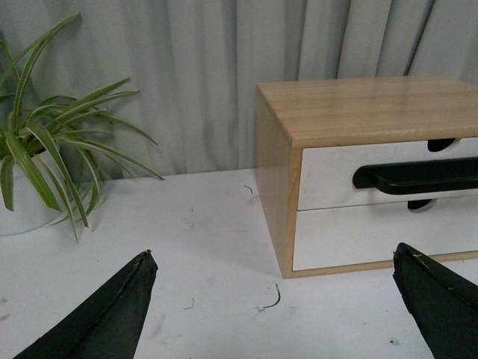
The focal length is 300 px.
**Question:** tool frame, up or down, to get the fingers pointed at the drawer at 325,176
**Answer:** down

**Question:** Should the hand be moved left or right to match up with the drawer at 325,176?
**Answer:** right

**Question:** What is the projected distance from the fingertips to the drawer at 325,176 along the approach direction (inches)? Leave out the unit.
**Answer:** 8.2

